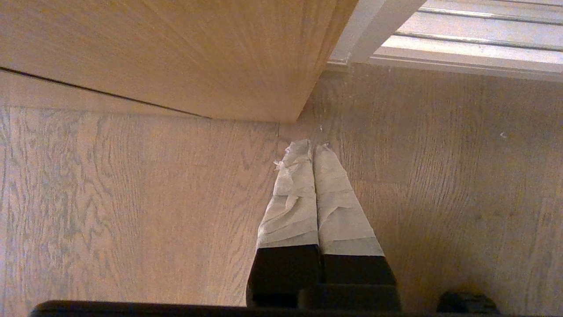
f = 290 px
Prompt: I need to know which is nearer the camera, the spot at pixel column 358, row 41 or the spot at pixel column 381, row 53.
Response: The spot at pixel column 358, row 41

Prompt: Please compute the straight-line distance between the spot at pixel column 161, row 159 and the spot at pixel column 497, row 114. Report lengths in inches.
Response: Approx. 25.4 in

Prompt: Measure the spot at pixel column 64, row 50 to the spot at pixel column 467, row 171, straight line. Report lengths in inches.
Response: Approx. 24.5 in

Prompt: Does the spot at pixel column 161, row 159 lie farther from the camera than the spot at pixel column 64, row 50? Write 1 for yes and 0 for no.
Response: 1

